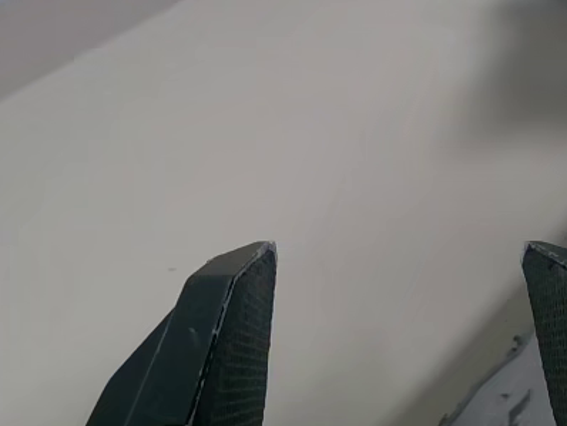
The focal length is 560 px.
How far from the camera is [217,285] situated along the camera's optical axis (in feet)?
0.257

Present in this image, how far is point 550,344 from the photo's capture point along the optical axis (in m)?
0.090

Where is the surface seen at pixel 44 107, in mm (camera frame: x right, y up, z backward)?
(-146, 65, -366)

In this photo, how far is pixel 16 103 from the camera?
0.381 metres

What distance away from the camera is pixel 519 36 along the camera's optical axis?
0.932ft

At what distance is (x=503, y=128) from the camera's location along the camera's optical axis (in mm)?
240

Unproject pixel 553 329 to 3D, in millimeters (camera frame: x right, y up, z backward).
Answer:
(44, -19, -88)

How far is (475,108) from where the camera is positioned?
253mm

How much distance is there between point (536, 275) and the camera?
9.7 centimetres

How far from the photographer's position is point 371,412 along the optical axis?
0.553 ft

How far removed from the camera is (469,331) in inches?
7.11

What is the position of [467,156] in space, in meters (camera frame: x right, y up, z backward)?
(0.079, 0.024, -0.234)
